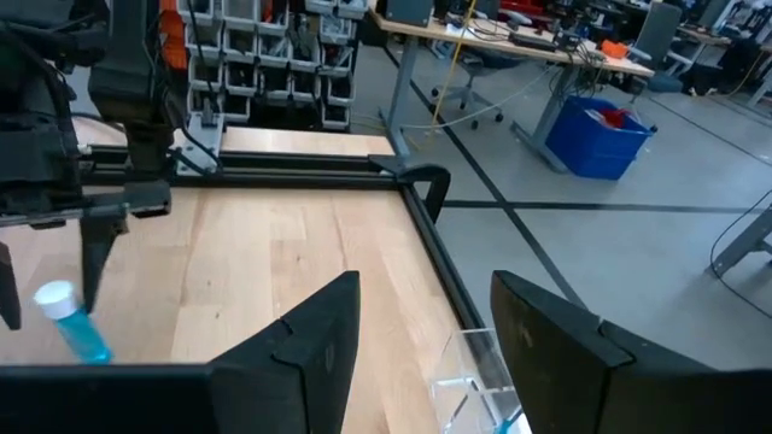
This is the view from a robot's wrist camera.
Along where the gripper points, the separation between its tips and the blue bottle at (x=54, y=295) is 15.1 cm.
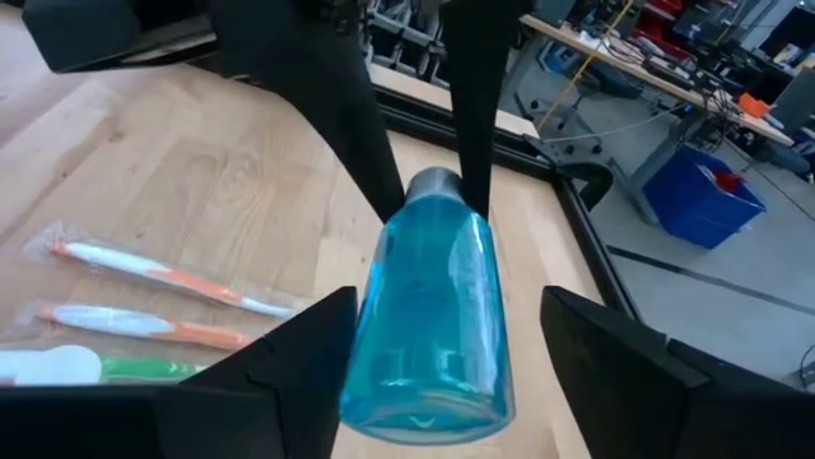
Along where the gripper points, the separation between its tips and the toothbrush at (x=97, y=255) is 13.8 cm.
